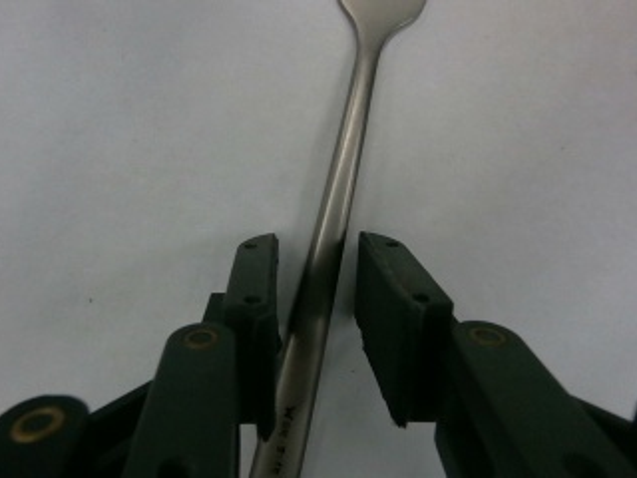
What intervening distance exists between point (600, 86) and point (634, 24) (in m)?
0.017

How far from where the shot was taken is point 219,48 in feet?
0.336

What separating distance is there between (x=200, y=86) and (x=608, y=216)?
0.355ft

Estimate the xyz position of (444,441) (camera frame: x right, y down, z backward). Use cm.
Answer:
(2.0, 3.2, -7.0)

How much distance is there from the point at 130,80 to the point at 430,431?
11.7 centimetres

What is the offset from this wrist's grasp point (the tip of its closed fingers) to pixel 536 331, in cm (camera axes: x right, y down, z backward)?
(5.7, 1.7, -0.3)

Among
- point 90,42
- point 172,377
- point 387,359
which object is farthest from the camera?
point 90,42

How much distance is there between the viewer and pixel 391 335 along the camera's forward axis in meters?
0.076

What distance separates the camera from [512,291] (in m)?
0.116

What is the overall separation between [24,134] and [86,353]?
0.056 meters

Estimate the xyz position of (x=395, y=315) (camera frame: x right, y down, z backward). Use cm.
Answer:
(1.3, 1.3, -7.4)

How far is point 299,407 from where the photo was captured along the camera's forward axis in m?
0.100

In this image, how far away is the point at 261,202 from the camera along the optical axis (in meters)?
0.106

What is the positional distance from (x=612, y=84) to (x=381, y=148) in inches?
2.37

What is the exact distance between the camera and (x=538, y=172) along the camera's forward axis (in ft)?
0.373

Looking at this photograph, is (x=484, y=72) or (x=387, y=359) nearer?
(x=387, y=359)

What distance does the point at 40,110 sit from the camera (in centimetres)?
9.9

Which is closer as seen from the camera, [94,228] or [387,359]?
[387,359]

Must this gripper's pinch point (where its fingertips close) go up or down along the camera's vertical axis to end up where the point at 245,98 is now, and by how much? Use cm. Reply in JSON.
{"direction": "up", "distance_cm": 4.2}

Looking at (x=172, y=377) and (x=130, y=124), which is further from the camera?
(x=130, y=124)

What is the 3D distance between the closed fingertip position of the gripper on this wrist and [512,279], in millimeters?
50

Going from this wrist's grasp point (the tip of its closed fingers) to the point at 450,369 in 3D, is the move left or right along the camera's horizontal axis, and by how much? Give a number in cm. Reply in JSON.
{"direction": "right", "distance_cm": 2.0}

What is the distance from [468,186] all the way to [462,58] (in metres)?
0.031

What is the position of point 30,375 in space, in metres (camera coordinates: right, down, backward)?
(-0.073, 0.035, -0.103)

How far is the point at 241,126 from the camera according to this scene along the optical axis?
0.343 feet

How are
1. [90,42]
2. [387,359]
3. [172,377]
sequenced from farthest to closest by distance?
[90,42] > [387,359] > [172,377]

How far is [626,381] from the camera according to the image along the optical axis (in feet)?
0.398
